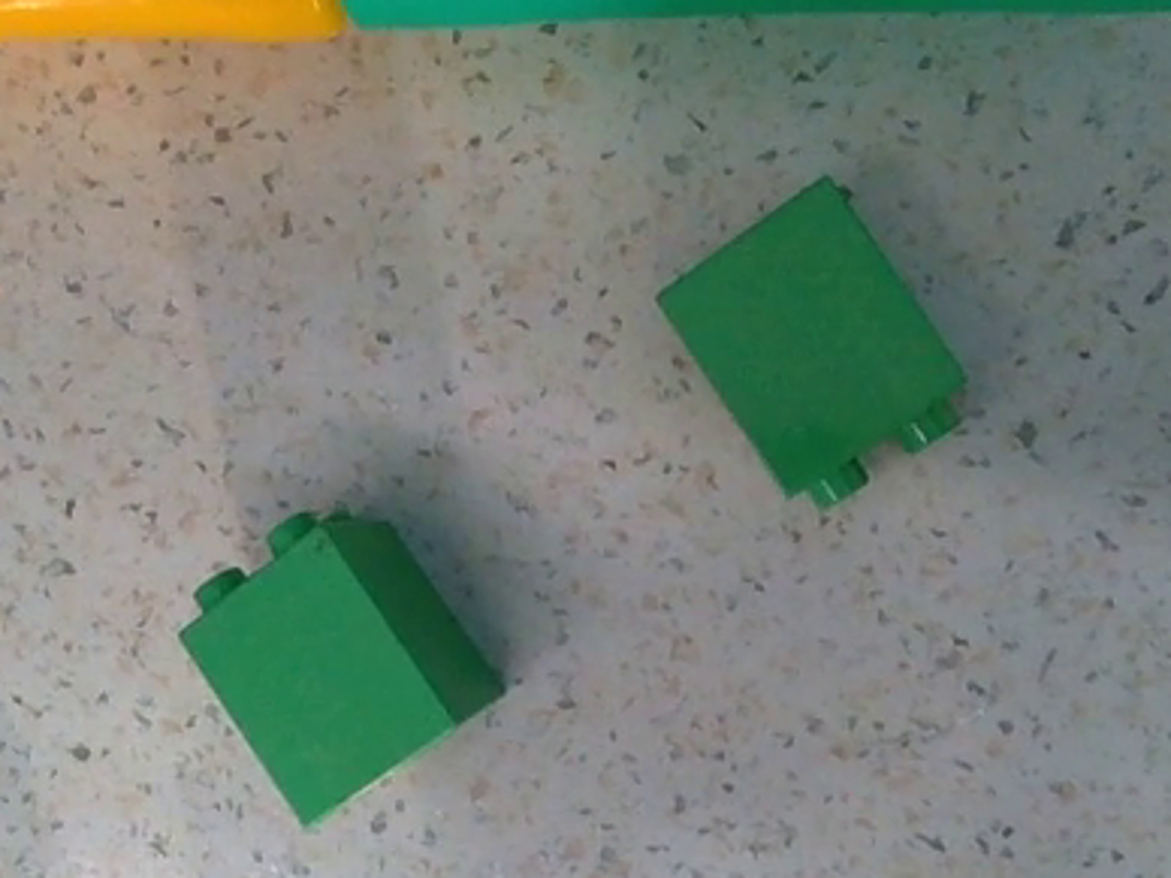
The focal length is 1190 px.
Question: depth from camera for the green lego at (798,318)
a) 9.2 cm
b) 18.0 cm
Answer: b

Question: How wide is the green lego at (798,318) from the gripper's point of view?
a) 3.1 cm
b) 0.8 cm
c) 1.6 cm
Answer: a

